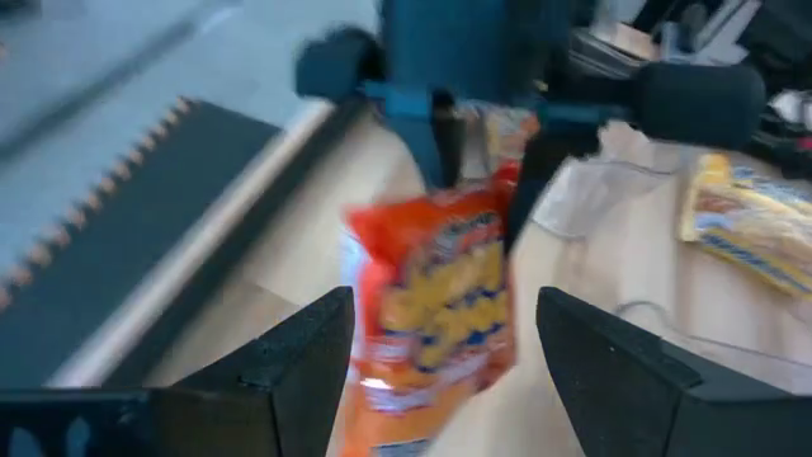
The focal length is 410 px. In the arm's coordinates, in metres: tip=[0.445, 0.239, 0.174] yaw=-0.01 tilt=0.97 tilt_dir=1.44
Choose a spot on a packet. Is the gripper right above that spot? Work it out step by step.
Packet: at (438, 305)
Spot straight below the gripper: (407, 375)
Offset right in the image: about 0.010 m
Offset up in the image: about 0.023 m
Image right, in the arm's axes = (cos(yaw), sin(yaw)) = (cos(-0.01), sin(-0.01)) = (1.000, -0.010)
Image up, in the arm's axes = (-sin(yaw), cos(yaw)) = (0.010, 1.000)
Move = offset right * image right + offset up * image up = 0.010 * (1.000, -0.010) + 0.023 * (0.010, 1.000) = (0.010, 0.023) m
Goal = tip + move = (0.445, 0.239) + (0.010, 0.023) = (0.455, 0.262) m
Distance to move = sqrt(0.010^2 + 0.023^2) = 0.025 m
Lined up (within 0.02 m)? 0.025 >= 0.02, so no
